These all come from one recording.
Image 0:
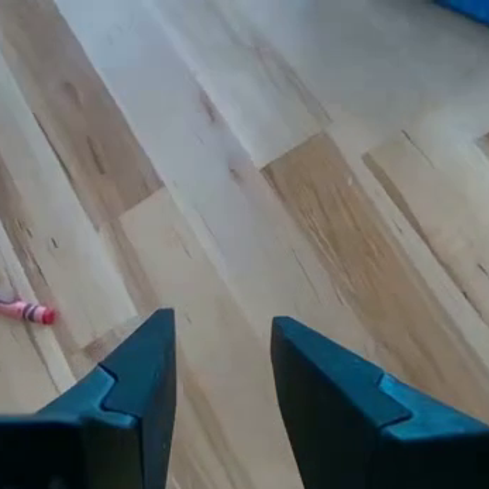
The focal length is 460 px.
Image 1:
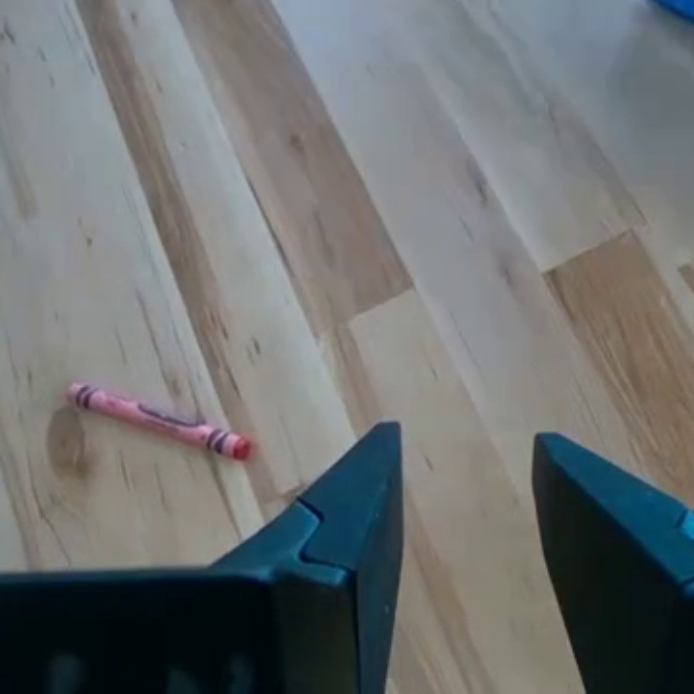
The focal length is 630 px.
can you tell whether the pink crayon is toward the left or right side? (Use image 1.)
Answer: left
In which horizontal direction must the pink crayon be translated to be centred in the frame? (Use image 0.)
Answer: right
